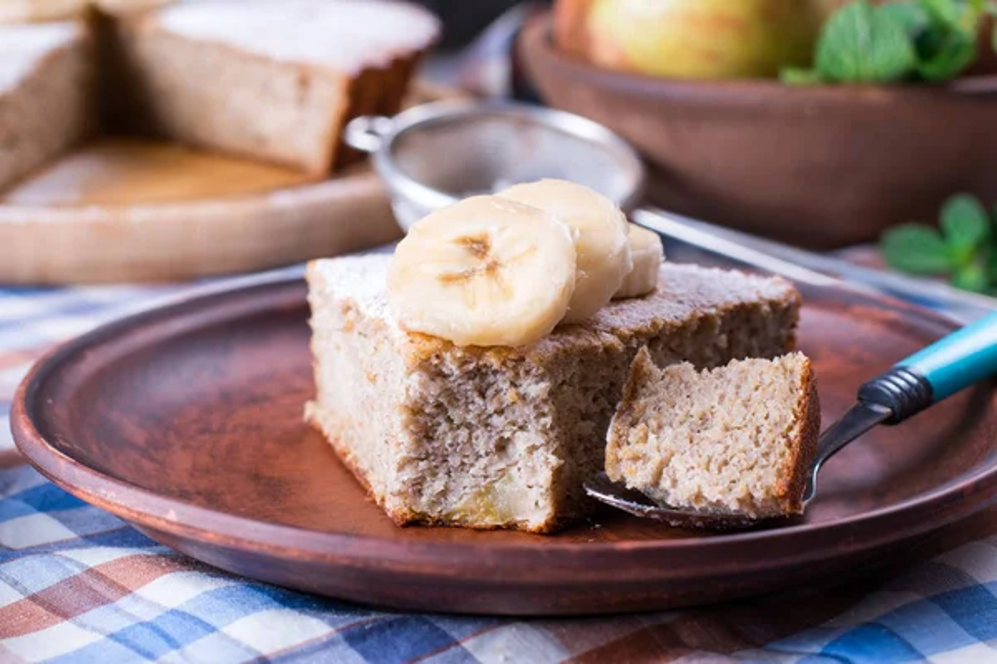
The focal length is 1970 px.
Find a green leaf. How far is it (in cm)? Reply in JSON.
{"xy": [916, 249], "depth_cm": 50.3}
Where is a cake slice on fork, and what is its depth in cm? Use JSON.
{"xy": [718, 435], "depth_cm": 33.1}
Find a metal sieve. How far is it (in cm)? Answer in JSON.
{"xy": [489, 153], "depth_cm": 56.6}
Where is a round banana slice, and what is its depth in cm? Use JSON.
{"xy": [484, 273], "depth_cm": 33.1}
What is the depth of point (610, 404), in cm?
34.9
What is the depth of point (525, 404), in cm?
33.9
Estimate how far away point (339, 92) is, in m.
0.574
